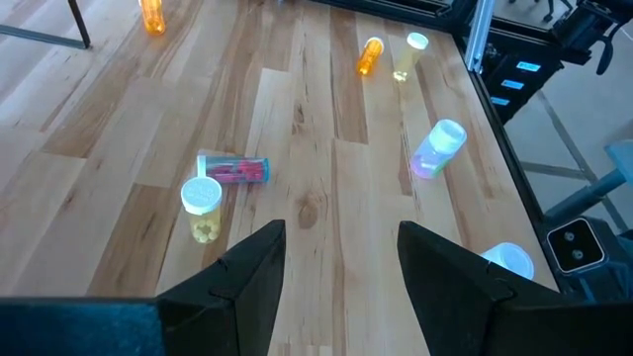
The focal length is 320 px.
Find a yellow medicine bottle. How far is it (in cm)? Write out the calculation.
Pixel: (201, 192)
Endpoints: (185, 210), (220, 210)
Size in the image = 220 - 185 = 35 px
Real size: about 2.3 cm
Distance from the camera = focal length * real size / size in the image = 320 * 2.3 / 35 = 21.0 cm
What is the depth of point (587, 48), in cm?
59.9
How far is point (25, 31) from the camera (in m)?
0.351
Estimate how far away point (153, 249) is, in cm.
25.0
